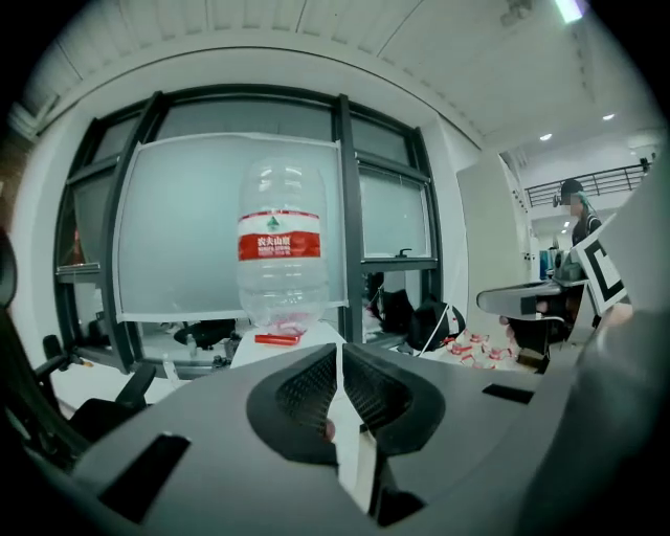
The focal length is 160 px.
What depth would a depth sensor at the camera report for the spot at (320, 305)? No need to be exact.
39 centimeters
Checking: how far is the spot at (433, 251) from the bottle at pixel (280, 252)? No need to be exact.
145 centimeters
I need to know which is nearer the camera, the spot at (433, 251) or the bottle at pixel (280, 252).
The bottle at pixel (280, 252)
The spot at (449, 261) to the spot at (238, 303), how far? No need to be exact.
166 centimeters
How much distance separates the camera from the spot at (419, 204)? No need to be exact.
134 centimeters
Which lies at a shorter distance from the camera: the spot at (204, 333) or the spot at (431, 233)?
The spot at (204, 333)
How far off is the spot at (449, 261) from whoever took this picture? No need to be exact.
123 centimeters
